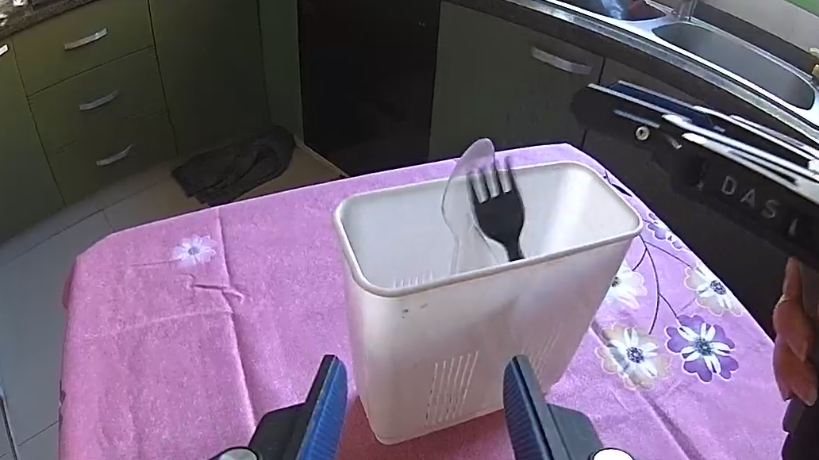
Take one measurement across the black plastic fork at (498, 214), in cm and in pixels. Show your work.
Real size ≈ 2.3 cm
Edge pixels: (477, 221), (523, 206)
Apparent size = √((523 − 477)² + (221 − 206)²) = 48 px
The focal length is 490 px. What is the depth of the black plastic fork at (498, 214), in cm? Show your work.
Distance from the camera = focal length × real size ÷ apparent size = 490 × 2.3 ÷ 48 = 23.5 cm
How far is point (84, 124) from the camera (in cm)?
130.6
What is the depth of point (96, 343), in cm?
33.0
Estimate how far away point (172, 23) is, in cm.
134.3
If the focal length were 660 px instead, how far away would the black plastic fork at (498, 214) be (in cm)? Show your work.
Distance from the camera = focal length × real size ÷ apparent size = 660 × 2.3 ÷ 48 = 31.6 cm
